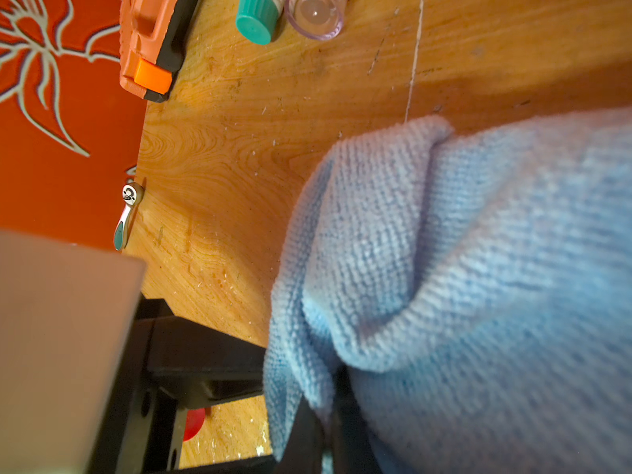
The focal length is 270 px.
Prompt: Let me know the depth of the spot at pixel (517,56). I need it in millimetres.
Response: Roughly 91 mm.

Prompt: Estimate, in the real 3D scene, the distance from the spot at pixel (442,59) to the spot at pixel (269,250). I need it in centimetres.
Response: Just about 14.3 cm.

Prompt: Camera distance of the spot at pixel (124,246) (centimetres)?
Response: Somewhere near 52.2 cm.

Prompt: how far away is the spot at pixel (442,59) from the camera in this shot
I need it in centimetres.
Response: Roughly 11.1 cm.

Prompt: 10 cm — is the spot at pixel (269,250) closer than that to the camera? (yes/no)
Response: No

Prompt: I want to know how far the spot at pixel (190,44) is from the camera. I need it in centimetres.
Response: Looks like 36.2 cm.

